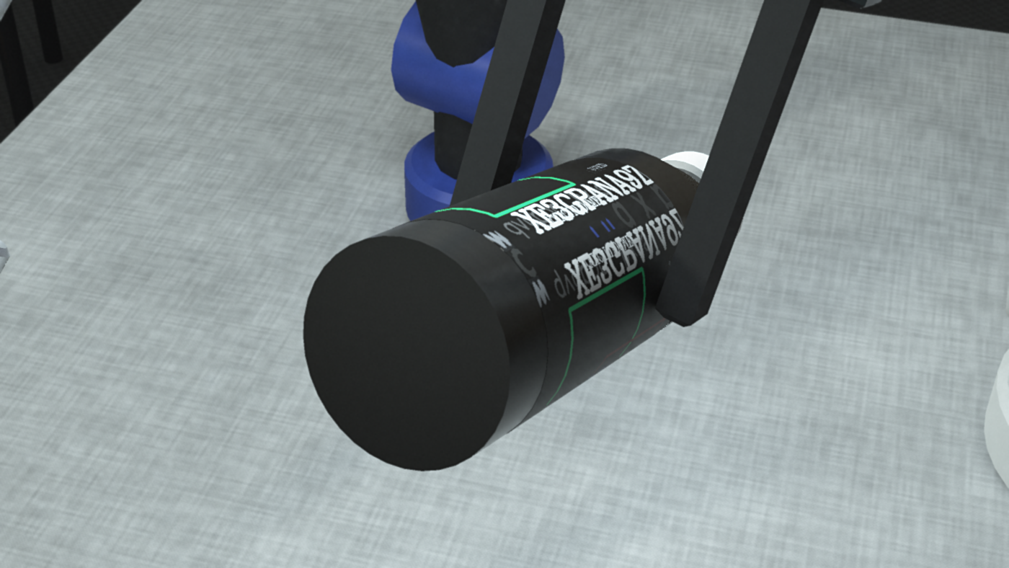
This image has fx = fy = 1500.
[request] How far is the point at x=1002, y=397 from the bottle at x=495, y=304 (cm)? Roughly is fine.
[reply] 46 cm
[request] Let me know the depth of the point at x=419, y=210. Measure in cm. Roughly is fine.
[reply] 80 cm
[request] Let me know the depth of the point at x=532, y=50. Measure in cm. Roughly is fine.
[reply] 33 cm
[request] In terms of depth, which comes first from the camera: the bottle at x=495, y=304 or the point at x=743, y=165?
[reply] the bottle at x=495, y=304
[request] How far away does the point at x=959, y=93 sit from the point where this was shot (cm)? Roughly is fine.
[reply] 94 cm
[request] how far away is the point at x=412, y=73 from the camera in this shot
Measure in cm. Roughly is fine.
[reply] 76 cm
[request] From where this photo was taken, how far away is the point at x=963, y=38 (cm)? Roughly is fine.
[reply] 99 cm
